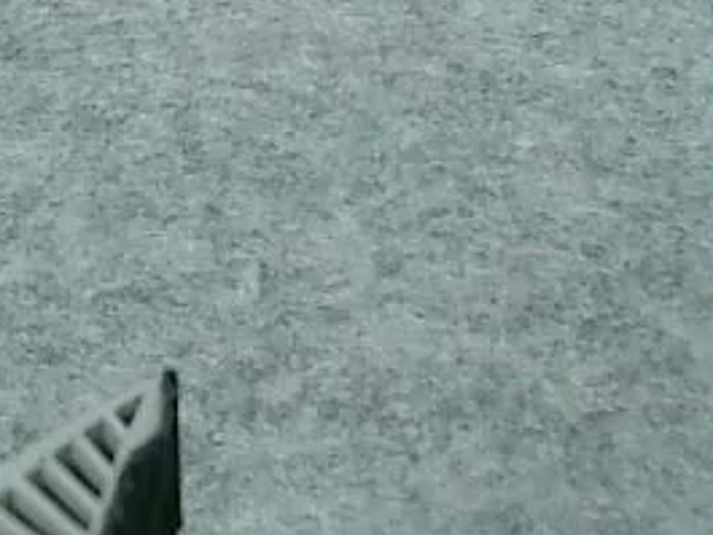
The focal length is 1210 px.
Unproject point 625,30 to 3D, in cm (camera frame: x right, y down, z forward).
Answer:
(6.6, -5.9, 30.3)

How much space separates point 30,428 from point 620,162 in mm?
139

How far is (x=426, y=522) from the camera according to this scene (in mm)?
215

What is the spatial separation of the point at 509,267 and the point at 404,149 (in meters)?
0.039

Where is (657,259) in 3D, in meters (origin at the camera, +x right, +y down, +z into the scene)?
(0.062, -0.002, 0.256)

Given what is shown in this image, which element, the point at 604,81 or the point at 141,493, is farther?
the point at 604,81

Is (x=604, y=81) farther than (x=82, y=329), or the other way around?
(x=604, y=81)

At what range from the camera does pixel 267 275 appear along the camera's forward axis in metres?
0.248

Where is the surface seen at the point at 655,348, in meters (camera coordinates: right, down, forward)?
(0.057, 0.015, 0.242)

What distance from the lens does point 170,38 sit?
0.962 ft

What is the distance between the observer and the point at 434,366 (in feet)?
0.774

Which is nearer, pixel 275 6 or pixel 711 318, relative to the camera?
pixel 711 318

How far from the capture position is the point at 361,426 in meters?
0.227

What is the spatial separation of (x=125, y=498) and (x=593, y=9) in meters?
0.237

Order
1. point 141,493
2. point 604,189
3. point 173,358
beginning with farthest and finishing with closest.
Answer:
point 604,189
point 173,358
point 141,493

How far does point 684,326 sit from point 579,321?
0.066 feet

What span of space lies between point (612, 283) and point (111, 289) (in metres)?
0.101

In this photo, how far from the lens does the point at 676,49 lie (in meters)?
0.300

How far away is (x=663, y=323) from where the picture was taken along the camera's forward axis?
9.66 inches

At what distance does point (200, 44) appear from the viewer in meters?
0.292

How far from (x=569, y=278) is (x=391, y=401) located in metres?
0.048

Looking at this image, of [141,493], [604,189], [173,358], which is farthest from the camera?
[604,189]

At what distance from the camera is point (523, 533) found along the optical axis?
21.5cm
